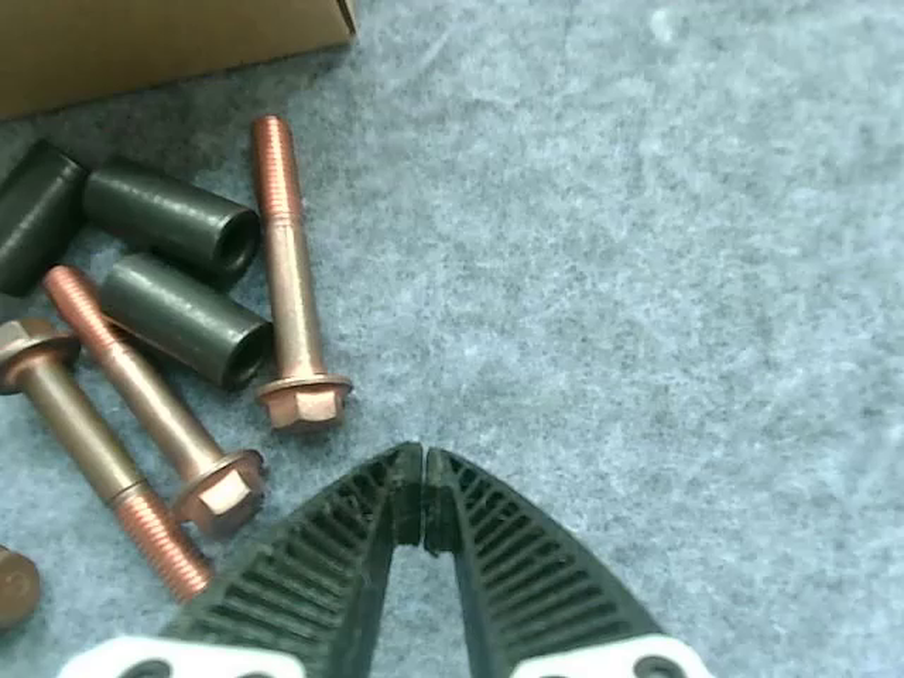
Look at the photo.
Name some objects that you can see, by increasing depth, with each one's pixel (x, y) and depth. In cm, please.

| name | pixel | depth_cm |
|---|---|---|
| copper flange bolt | [222, 492] | 12.9 |
| copper flange bolt | [304, 397] | 13.0 |
| black metal sleeve | [199, 326] | 13.2 |
| copper flange bolt | [20, 586] | 13.5 |
| black metal sleeve | [213, 238] | 13.5 |
| copper flange bolt | [36, 358] | 13.8 |
| brown cardboard box | [54, 52] | 13.8 |
| black metal sleeve | [40, 199] | 14.3 |

